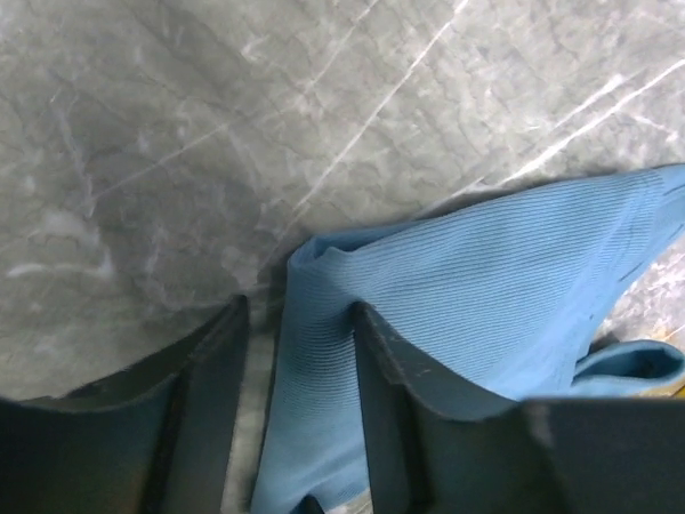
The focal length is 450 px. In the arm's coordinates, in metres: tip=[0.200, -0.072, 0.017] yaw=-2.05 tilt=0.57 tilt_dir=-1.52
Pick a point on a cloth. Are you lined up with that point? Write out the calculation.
Cloth: at (468, 276)
Spot straight below the gripper: (300, 309)
Offset right in the picture ≈ 0.065 m
Offset up in the picture ≈ -0.002 m
Picture right, in the arm's axes = (cos(yaw), sin(yaw)) = (cos(-2.05), sin(-2.05)) = (-0.461, -0.887)
Picture up, in the arm's axes = (-sin(yaw), cos(yaw)) = (0.887, -0.461)
Move = offset right * picture right + offset up * picture up = 0.065 * (-0.461, -0.887) + (-0.002) * (0.887, -0.461) = (-0.032, -0.057) m
Target = tip + move = (0.200, -0.072) + (-0.032, -0.057) = (0.168, -0.129) m
Length of the move = sqrt((-0.032)^2 + (-0.057)^2) = 0.065 m
Lined up (within 0.02 m)? 0.065 >= 0.02, so no
